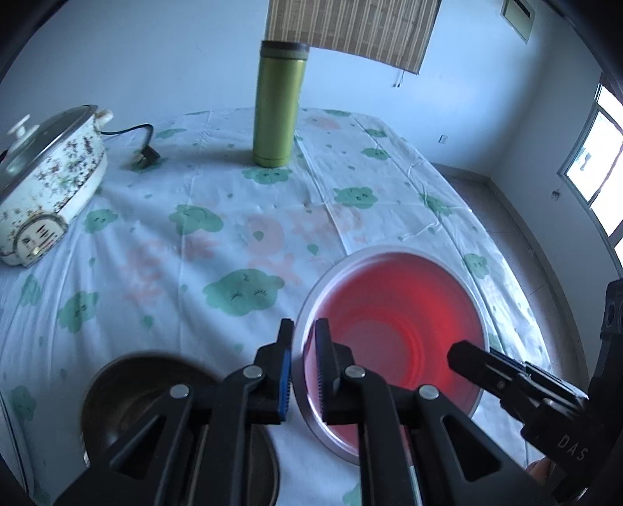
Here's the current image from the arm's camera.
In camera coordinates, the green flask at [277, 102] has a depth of 24.6 cm.
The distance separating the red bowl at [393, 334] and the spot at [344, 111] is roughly 60.0 cm.
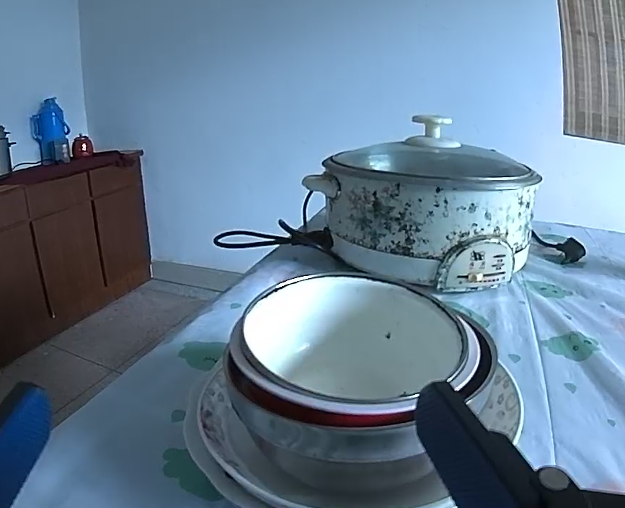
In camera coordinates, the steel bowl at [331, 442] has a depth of 15.0 cm.
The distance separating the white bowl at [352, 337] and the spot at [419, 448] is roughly 10.0 cm.
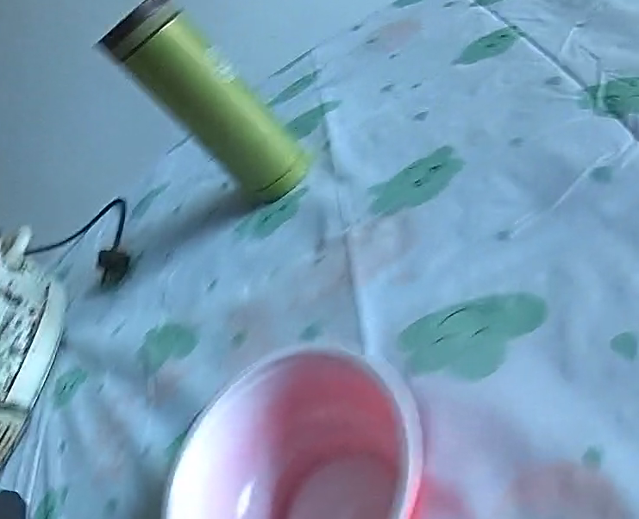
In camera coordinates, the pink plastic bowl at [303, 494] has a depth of 22.9 cm.
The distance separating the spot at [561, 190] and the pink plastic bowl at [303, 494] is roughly 20.3 cm.
